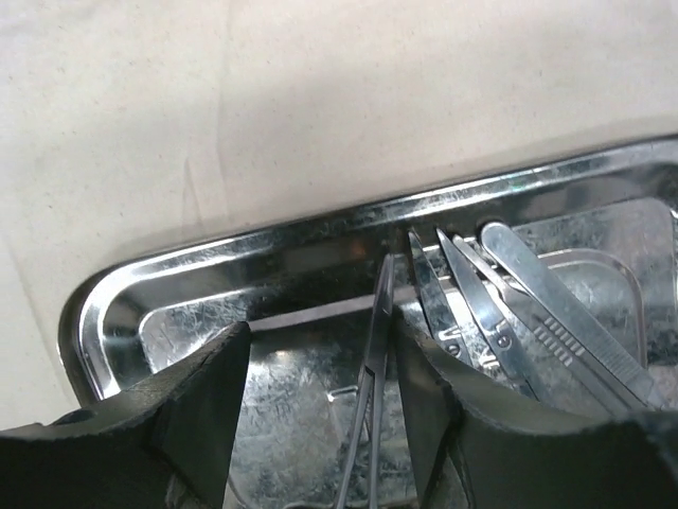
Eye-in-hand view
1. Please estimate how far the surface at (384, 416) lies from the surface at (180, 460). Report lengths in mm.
Approx. 97 mm
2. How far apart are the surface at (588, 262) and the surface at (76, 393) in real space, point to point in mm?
Approx. 199 mm
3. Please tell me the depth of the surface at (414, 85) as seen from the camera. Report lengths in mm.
Approx. 133 mm
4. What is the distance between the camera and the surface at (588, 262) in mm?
Approx. 145 mm
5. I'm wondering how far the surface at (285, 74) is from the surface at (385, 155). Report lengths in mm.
Approx. 41 mm
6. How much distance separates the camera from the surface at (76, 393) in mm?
Approx. 160 mm
